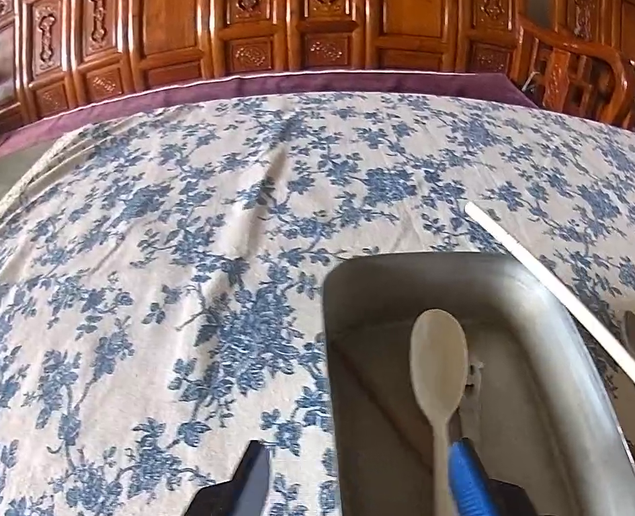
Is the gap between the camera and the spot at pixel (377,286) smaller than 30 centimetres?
Yes.

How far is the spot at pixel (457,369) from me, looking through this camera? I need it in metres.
0.200

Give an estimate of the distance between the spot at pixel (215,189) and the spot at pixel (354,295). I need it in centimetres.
21.6

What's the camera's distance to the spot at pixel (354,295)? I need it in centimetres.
21.6

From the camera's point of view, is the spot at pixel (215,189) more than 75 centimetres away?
No.

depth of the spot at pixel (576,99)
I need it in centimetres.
78.1

